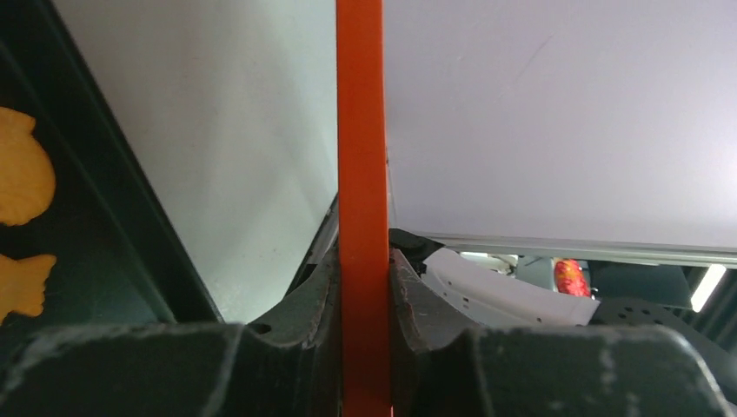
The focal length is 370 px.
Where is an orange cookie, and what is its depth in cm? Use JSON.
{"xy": [26, 169], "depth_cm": 15.8}
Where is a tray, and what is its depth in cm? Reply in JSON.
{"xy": [123, 280], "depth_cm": 22.2}
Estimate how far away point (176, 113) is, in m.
0.26
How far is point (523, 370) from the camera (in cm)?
3.1
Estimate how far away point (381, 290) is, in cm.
11.2
